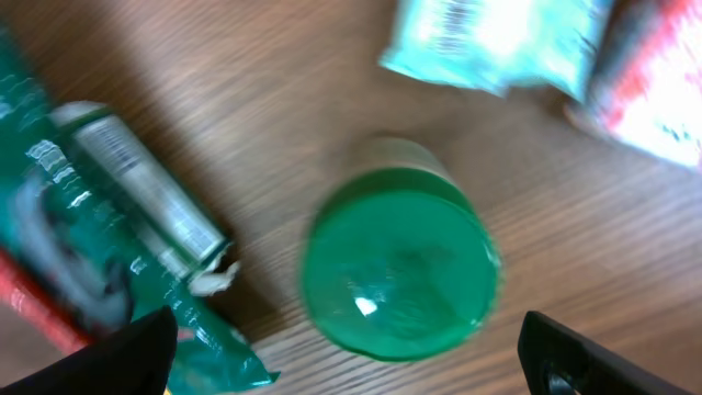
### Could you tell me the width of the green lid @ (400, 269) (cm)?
6

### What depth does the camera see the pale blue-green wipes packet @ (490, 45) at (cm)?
14

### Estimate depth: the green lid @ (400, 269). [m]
0.10

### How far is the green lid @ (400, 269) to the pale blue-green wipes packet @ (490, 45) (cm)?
10

